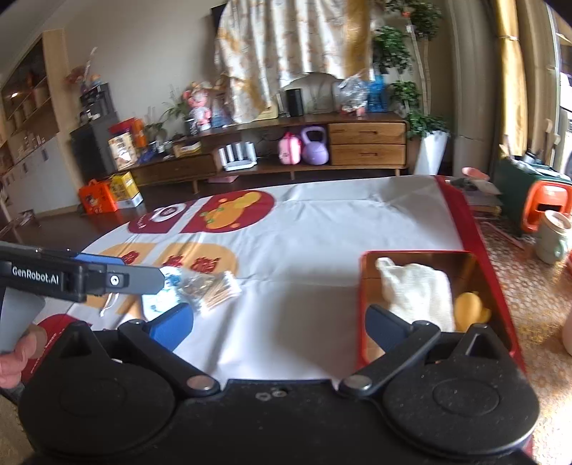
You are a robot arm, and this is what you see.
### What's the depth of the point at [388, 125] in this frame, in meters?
1.483 meters

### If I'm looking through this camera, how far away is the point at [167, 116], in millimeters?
2051 millimeters

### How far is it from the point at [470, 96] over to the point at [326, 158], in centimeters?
110.9 centimeters

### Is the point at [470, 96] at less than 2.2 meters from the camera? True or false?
true

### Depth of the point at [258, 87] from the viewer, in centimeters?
169.0 centimeters

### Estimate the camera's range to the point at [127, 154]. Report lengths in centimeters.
207.4 centimeters

